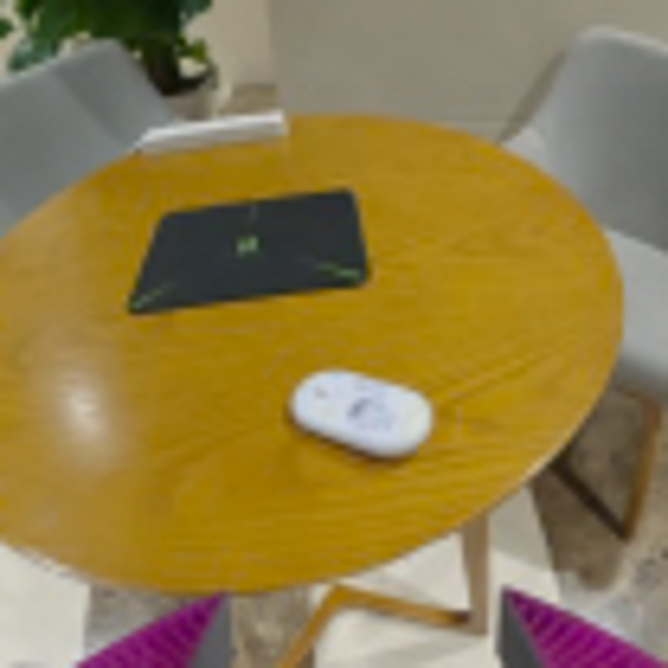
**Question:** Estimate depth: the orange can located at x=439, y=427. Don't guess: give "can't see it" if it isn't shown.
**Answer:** can't see it

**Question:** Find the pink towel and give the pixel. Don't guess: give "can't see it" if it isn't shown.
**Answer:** can't see it

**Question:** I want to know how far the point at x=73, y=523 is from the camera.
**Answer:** 38 cm

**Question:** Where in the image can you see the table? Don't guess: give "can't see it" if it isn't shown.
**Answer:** x=99, y=414

